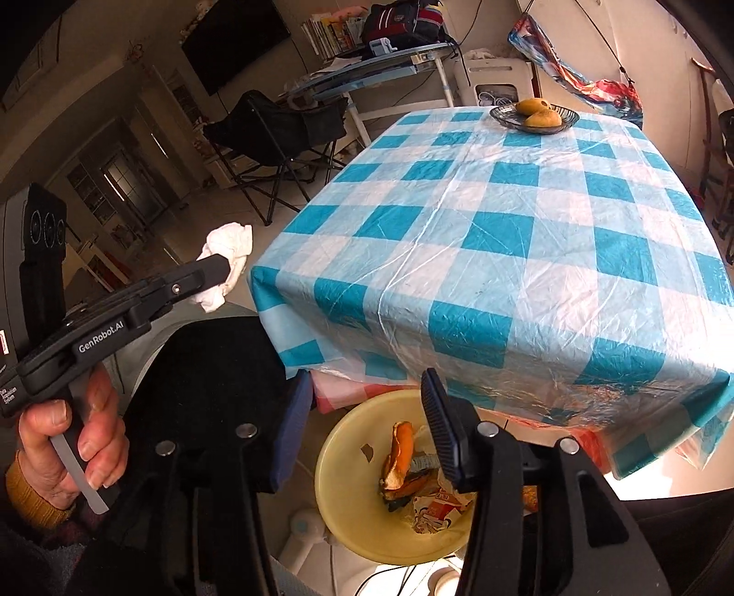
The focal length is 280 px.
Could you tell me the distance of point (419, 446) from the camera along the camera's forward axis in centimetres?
42.4

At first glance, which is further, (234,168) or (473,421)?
(234,168)

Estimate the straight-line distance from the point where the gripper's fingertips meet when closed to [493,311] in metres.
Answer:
0.091

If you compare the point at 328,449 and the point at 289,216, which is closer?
the point at 328,449

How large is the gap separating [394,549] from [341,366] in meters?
0.245

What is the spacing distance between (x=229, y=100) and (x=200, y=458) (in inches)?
113.14

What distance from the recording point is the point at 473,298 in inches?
6.82

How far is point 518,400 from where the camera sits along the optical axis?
214mm

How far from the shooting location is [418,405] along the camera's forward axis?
1.112 feet

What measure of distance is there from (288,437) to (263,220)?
1.615m

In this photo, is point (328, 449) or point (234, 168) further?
point (234, 168)

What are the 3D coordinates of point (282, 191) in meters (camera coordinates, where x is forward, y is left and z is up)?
(1.605, 0.530, 0.729)

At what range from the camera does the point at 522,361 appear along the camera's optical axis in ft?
0.522

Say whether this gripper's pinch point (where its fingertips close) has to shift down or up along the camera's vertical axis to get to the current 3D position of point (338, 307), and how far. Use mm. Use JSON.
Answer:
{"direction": "up", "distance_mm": 37}

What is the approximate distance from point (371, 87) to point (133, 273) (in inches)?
129.22

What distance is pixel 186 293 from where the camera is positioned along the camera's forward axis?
0.447ft

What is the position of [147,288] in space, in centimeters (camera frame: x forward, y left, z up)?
(11.1, 11.1, 1.0)

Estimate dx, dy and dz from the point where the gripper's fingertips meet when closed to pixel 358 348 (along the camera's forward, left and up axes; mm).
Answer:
(169, 10, -6)

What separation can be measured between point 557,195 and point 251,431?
0.291 meters

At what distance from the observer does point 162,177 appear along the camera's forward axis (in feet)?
10.792

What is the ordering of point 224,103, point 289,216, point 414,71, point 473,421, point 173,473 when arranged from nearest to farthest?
point 173,473 < point 473,421 < point 414,71 < point 289,216 < point 224,103

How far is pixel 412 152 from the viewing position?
360mm

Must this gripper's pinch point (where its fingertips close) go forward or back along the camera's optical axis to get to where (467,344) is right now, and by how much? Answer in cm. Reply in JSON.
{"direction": "forward", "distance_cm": 4.8}

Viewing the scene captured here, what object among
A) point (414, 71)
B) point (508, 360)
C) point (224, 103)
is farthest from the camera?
point (224, 103)

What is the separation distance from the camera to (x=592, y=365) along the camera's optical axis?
12.6 cm

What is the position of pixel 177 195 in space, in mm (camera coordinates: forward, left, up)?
(3518, 3048, 1807)

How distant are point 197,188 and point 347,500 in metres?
4.574
